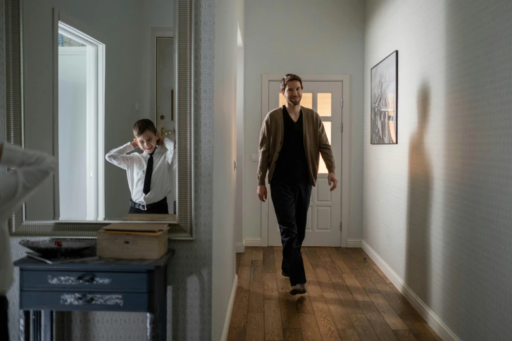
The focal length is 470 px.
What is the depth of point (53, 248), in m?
1.939
